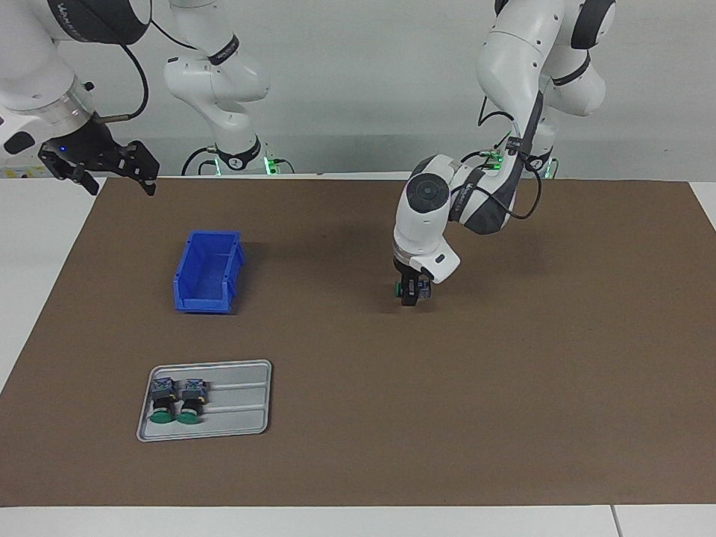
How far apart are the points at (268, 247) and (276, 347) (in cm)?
26.9
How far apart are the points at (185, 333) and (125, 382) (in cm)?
14.2
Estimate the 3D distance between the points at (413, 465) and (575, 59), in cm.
91.2
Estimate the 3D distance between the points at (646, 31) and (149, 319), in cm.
178.9
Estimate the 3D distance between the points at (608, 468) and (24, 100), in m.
1.020
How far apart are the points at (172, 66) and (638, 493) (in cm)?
130.7
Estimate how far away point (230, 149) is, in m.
1.244
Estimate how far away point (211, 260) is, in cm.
107.4
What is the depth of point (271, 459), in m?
0.823
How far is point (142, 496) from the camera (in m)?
0.786
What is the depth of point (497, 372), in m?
0.929
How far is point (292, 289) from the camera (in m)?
1.037
